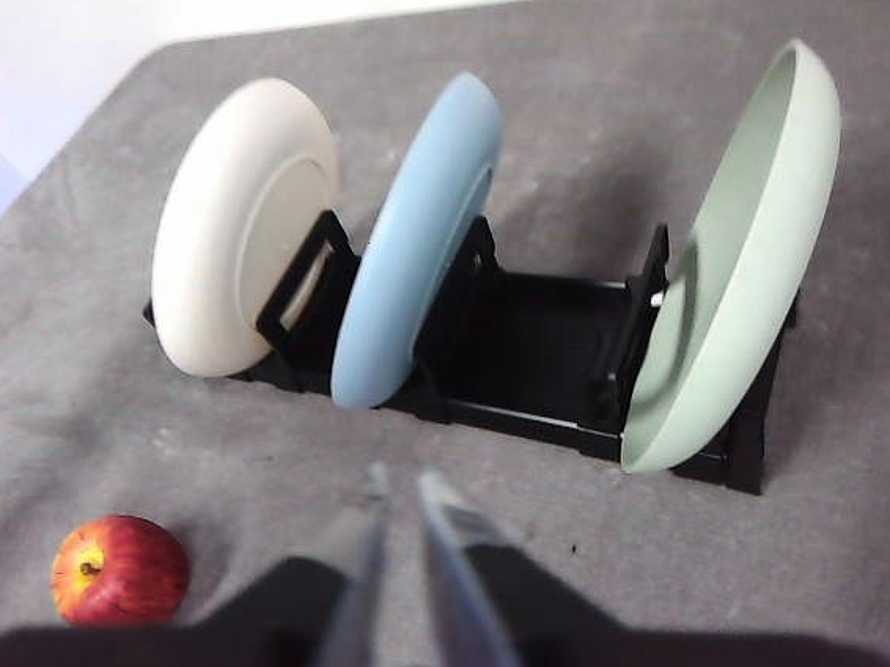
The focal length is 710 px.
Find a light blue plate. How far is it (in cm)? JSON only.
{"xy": [441, 189], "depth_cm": 31.7}
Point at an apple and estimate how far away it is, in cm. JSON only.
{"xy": [118, 571], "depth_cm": 40.2}
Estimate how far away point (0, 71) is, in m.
1.197
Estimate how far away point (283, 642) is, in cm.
6.2
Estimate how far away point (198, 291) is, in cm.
39.1
